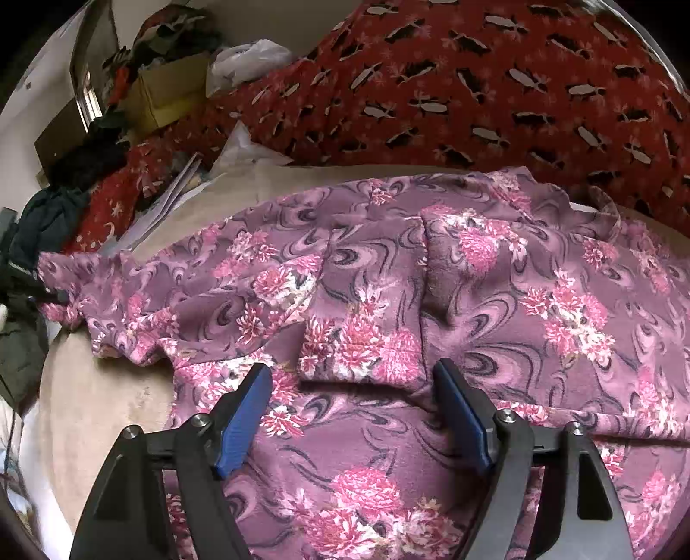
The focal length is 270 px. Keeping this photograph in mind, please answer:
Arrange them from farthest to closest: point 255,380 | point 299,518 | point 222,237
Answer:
point 222,237 → point 255,380 → point 299,518

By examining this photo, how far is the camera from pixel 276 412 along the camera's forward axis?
10.5 centimetres

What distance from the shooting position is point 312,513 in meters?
0.07

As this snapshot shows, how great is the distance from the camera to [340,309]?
0.12m

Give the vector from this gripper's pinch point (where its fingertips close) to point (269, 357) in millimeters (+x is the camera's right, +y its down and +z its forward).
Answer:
(-42, -4, 0)

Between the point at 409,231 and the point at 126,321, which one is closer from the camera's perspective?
the point at 409,231

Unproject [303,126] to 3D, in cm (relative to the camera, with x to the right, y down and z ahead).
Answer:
(-8.0, -29.1, 39.5)

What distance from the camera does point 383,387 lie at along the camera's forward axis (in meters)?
0.11

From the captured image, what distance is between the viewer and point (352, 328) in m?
0.12

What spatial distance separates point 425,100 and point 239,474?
1.355ft

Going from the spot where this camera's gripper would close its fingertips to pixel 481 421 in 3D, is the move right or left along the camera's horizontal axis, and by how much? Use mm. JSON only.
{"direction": "right", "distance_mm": 40}

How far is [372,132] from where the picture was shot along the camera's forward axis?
351 millimetres

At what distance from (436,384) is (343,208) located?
145 millimetres

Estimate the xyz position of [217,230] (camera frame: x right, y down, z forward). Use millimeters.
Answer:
(-126, -60, 227)

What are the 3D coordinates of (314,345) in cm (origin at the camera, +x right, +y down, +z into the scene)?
(-1.6, 2.3, 11.8)

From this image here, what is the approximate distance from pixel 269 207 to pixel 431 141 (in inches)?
10.00

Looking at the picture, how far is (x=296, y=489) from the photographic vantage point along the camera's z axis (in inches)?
3.09

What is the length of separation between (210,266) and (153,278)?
62 mm

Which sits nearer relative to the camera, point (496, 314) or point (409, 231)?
point (496, 314)

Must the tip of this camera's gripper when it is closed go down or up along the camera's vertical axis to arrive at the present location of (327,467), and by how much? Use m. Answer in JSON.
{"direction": "down", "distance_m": 0.028}

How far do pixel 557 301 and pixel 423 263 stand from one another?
7.9 centimetres

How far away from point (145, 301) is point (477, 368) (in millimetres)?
248

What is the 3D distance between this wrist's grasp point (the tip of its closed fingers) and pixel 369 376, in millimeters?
24

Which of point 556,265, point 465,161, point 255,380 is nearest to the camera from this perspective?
point 255,380

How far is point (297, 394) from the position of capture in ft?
0.37

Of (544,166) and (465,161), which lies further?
(465,161)

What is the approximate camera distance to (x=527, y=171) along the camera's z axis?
0.16 m
